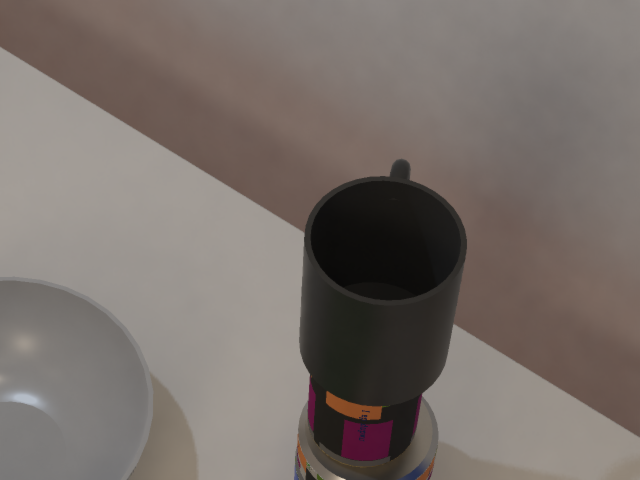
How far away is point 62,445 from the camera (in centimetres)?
102.0

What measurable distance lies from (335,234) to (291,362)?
0.262m

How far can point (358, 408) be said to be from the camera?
35.05 inches

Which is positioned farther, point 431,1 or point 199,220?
point 199,220

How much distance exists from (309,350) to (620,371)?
0.437 meters

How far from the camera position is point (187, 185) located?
1.163m

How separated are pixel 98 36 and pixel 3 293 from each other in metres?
0.374

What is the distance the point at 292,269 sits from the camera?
1.120m

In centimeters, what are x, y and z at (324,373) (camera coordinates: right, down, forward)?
(0.2, 6.9, 82.4)

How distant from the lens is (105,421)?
1018mm

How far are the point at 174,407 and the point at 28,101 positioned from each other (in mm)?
294

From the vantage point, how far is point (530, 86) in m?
1.050

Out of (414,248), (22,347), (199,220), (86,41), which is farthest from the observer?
(86,41)

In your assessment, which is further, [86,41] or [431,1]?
[86,41]

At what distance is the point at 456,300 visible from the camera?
0.798m

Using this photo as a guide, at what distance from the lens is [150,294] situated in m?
1.102

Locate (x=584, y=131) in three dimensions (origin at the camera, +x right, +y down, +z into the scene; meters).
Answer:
(0.173, -0.071, 1.046)
